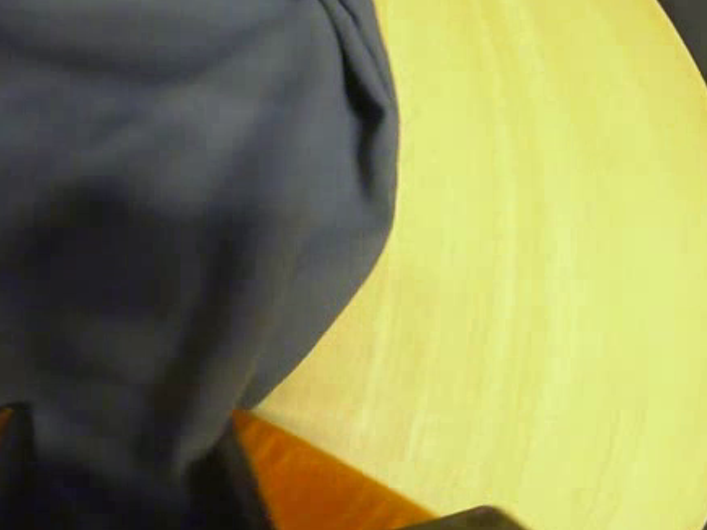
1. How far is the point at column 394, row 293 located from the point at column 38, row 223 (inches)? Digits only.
4.6
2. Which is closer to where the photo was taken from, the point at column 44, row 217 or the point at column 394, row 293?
point at column 44, row 217
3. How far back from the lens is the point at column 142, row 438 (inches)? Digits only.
5.0
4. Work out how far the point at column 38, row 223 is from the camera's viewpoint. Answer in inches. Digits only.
5.0
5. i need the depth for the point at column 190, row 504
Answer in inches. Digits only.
4.9
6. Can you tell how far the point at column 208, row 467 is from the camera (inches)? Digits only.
5.0
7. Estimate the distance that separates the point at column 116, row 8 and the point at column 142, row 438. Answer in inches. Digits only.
7.0
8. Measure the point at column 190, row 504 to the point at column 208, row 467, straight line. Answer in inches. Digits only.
0.5
